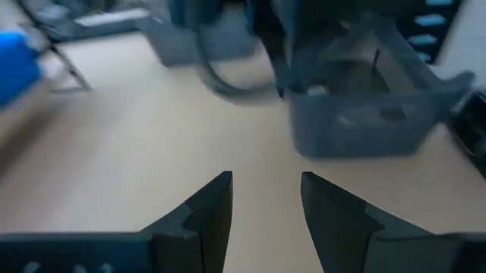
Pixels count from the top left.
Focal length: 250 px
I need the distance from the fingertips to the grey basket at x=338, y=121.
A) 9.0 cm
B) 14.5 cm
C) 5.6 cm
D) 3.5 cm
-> B)
